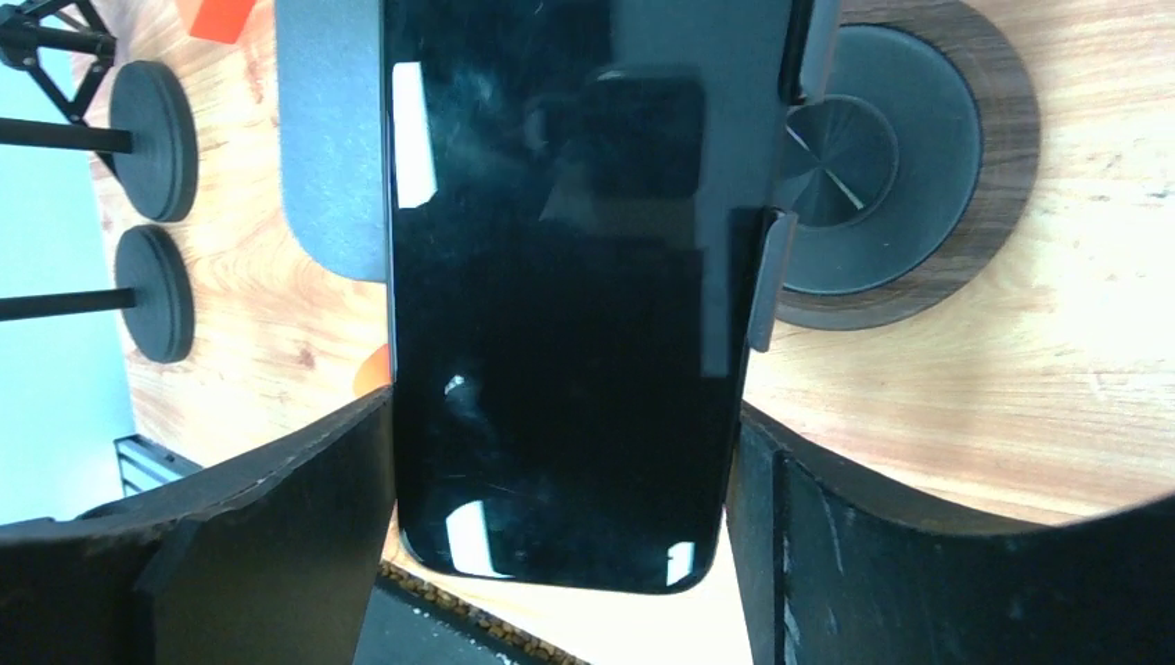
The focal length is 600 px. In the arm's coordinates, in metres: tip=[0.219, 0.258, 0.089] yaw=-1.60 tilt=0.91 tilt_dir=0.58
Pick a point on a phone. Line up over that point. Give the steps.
Phone: pixel (585, 111)
Going straight down, the gripper lands at: (557, 401)
Gap right in the picture: about 0.031 m
Gap up in the picture: about 0.062 m
Picture right, in the arm's axes = (cos(yaw), sin(yaw)) = (cos(-1.60), sin(-1.60)) = (-0.029, -1.000)
Picture up, in the arm's axes = (-sin(yaw), cos(yaw)) = (1.000, -0.029)
Move = gap right * picture right + gap up * picture up = 0.031 * (-0.029, -1.000) + 0.062 * (1.000, -0.029) = (0.061, -0.033) m
Target = tip + move = (0.219, 0.258) + (0.061, -0.033) = (0.280, 0.225) m
Length of the move = sqrt(0.061^2 + (-0.033)^2) = 0.069 m
Lined up before moving (within 0.02 m)? 0.069 >= 0.02, so no
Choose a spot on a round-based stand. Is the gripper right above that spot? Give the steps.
Round-based stand: pixel (157, 169)
Going straight down, the gripper lands at: (557, 401)
Gap right in the picture: about -0.400 m
Gap up in the picture: about 0.084 m
Picture right, in the arm's axes = (cos(yaw), sin(yaw)) = (cos(-1.60), sin(-1.60)) = (-0.029, -1.000)
Picture up, in the arm's axes = (-sin(yaw), cos(yaw)) = (1.000, -0.029)
Move = gap right * picture right + gap up * picture up = -0.400 * (-0.029, -1.000) + 0.084 * (1.000, -0.029) = (0.096, 0.398) m
Target = tip + move = (0.219, 0.258) + (0.096, 0.398) = (0.315, 0.656) m
Length of the move = sqrt(0.096^2 + 0.398^2) = 0.409 m
Lined up (within 0.02 m)? 0.409 >= 0.02, so no
